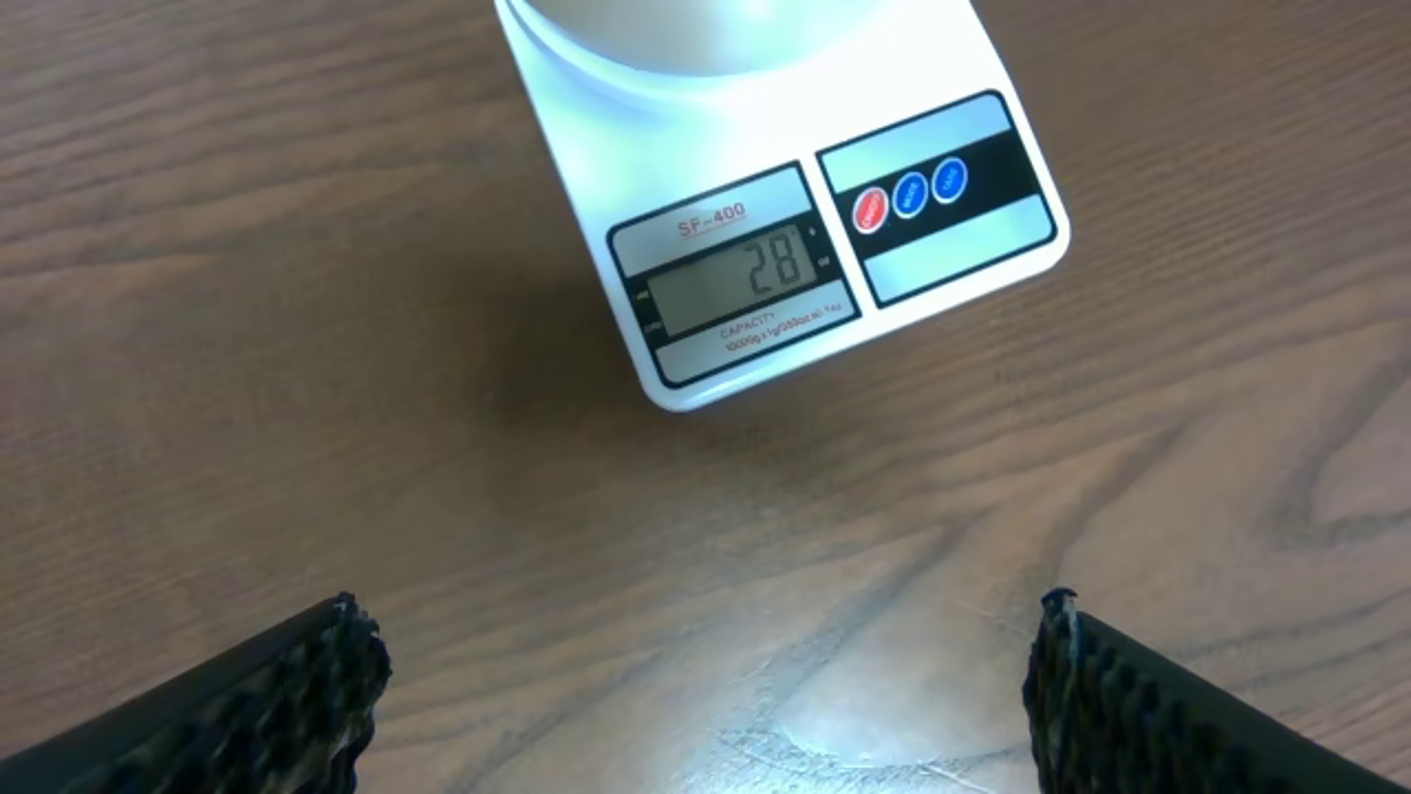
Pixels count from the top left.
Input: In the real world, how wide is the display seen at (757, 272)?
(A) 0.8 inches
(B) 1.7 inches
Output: A
